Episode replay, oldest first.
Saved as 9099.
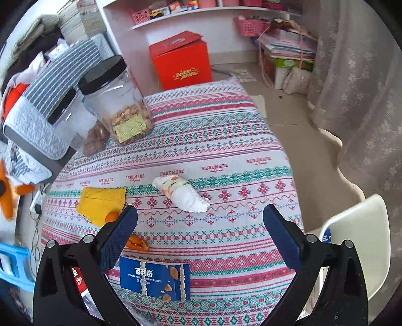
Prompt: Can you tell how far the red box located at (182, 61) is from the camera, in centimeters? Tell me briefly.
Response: About 59.1 centimetres.

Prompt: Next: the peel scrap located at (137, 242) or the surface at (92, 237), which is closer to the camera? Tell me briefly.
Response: Going with the surface at (92, 237).

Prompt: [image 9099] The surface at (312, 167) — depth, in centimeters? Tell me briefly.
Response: Approximately 47.5 centimetres.

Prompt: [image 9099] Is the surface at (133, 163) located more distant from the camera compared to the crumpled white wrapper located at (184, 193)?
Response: Yes.

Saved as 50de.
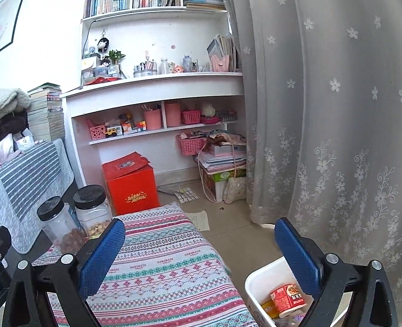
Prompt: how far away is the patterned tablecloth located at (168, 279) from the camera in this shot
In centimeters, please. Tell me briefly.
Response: That's 35.0 centimetres.

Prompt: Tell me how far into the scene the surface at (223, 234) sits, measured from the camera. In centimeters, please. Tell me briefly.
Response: About 84.9 centimetres.

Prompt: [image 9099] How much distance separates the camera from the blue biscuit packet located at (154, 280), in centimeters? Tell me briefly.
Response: Its depth is about 15.5 centimetres.

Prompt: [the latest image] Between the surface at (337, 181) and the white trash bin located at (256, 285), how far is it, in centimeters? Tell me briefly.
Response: Looks like 40.3 centimetres.

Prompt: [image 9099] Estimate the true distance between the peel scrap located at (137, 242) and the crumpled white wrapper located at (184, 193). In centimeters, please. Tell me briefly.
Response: Approximately 10.2 centimetres.

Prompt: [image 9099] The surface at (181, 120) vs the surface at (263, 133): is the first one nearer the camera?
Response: No.

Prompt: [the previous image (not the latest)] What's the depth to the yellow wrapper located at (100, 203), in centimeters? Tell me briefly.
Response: Depth: 23.7 centimetres.

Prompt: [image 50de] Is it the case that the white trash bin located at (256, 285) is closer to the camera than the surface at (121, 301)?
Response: No.

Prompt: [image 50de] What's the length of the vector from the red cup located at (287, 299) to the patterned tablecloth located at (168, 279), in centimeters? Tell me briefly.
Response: Just about 32.8 centimetres.

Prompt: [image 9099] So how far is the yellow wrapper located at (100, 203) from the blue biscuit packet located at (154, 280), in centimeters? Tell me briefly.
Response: About 16.9 centimetres.

